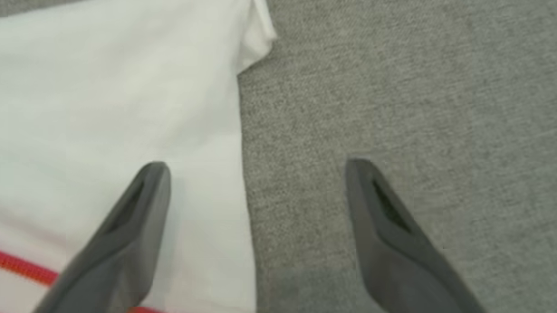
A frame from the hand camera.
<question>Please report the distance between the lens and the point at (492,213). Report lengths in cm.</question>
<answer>12.1 centimetres</answer>
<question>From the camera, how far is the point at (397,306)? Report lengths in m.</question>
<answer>0.079 metres</answer>
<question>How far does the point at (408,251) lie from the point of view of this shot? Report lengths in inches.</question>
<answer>3.2 inches</answer>
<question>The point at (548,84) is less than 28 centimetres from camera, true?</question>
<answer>yep</answer>
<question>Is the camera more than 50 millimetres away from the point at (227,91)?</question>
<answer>yep</answer>
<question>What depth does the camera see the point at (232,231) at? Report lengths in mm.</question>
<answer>109 millimetres</answer>
